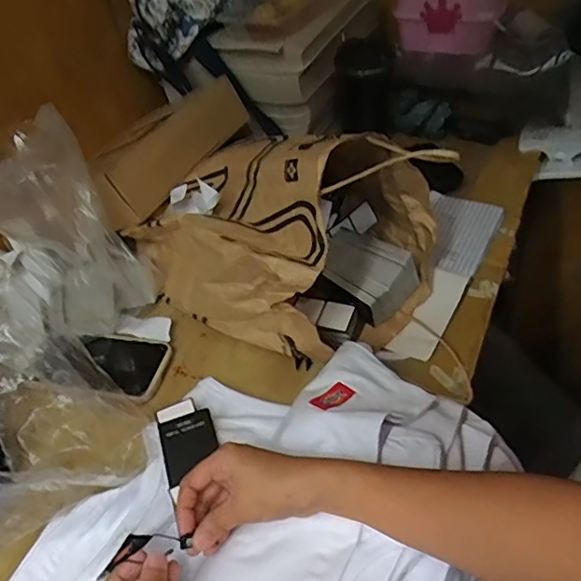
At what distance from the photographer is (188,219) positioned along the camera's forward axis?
576mm

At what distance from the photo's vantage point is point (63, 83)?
764mm

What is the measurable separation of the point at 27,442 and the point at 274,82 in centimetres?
58.5

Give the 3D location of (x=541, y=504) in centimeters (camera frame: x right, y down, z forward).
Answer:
(15.6, 13.3, 33.9)

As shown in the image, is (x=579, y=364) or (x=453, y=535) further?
(x=579, y=364)

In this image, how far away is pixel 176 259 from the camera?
2.170 feet

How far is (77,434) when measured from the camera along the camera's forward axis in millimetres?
508

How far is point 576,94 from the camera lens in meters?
0.777

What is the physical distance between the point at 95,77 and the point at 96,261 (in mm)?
353

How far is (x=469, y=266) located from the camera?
0.644m

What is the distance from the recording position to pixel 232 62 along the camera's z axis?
812mm

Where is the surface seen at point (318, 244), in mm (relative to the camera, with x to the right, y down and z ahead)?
(24, -41, 479)

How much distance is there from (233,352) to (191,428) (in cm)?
11.9

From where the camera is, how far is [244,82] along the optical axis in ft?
2.715

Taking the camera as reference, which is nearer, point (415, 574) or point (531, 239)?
point (415, 574)

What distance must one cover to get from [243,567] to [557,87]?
0.728m

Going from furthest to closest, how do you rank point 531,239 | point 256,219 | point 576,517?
point 531,239 > point 256,219 > point 576,517

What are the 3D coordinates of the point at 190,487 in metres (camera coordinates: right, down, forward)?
(-0.075, 0.147, 0.408)

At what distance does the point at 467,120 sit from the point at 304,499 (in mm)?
659

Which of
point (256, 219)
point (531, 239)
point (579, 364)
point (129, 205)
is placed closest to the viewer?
point (256, 219)

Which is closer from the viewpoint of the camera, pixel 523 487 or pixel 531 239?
pixel 523 487

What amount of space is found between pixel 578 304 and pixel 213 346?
101.0 centimetres

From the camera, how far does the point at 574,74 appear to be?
2.380ft
